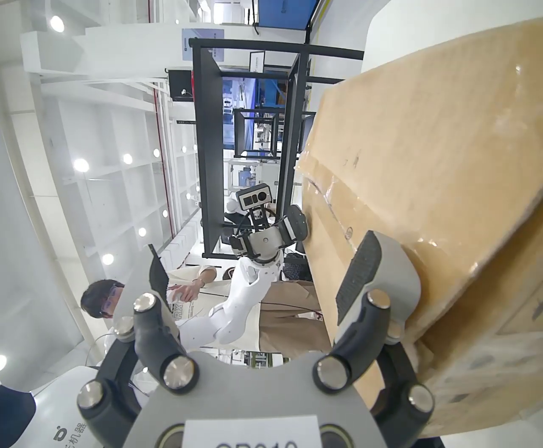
> What's the z-distance of pixel (419,352) from the camera?
(a) 6.0 in
(b) 3.5 in
(b)
> Need to know the nearer one: pixel (69,163) or pixel (325,177).
(a) pixel (325,177)
(b) pixel (69,163)
(a)
> Depth check: is pixel (362,105) in front of pixel (284,343) from the camera's point of view?
(a) No
(b) Yes
(b)
> Find the depth of pixel (466,386).
(a) 0.6 in
(b) 2.1 in
(c) 1.2 in
(d) 3.8 in
(d)
> Camera-to-pixel (97,92) range?
(a) 19.0 in
(b) 134.6 in
(c) 70.1 in
(d) 36.5 in
(b)
